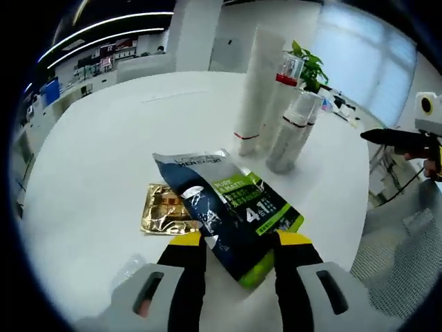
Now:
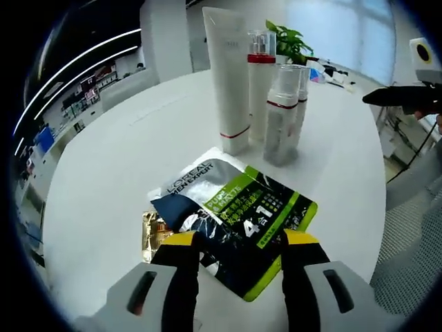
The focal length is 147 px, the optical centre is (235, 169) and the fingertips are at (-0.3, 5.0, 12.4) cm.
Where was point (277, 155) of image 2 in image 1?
[278, 164]
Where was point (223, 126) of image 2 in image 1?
[240, 128]
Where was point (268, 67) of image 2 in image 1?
[290, 89]
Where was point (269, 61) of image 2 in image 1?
[291, 83]
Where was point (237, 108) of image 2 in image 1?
[257, 116]
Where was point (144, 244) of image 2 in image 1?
[145, 212]
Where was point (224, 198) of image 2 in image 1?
[230, 185]
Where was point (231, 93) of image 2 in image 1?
[256, 103]
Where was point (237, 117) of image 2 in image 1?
[254, 124]
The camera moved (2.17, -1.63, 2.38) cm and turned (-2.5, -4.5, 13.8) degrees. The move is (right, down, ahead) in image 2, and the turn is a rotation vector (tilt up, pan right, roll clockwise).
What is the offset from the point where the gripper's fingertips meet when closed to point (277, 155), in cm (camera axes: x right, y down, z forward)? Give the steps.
Match in image 1: (278, 164)
Lens distortion: small
With the camera's turn undone = (278, 164) rotated by (2.5, 4.5, -13.8) degrees = (288, 146)
Parallax in x = 288 - 277 = 11 px
Pixels from centre = 288 - 235 = 53 px
Depth = (focal length * move right - pixels from centre * move ahead) / parallax = (147 * 2.17 - 53 * 2.38) / 11 = (318.99 - 126.14) / 11 = 192.85 / 11 = 17.5 cm
Right of the camera: about 5.2 cm
Down from the camera: about -1.7 cm
From the fingertips = (right, down, depth) - fingertips = (5.2, -1.7, 17.5) - (-0.3, 5.0, 12.4) = (5.5, -6.7, 5.1) cm
Between the fingers? no
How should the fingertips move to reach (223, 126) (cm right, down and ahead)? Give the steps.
Match in image 1: (240, 128)
Lens distortion: small
With the camera's turn undone = (240, 128) rotated by (2.5, 4.5, -13.8) degrees = (241, 120)
Parallax in x = 241 - 223 = 18 px
Pixels from centre = 241 - 235 = 6 px
Depth = (focal length * move right - pixels from centre * move ahead) / parallax = (147 * 2.17 - 6 * 2.38) / 18 = (318.99 - 14.28) / 18 = 304.71 / 18 = 16.9 cm
Right of the camera: about -1.4 cm
Down from the camera: about -5.1 cm
From the fingertips = (right, down, depth) - fingertips = (-1.4, -5.1, 16.9) - (-0.3, 5.0, 12.4) = (-1.1, -10.1, 4.5) cm
Between the fingers? no
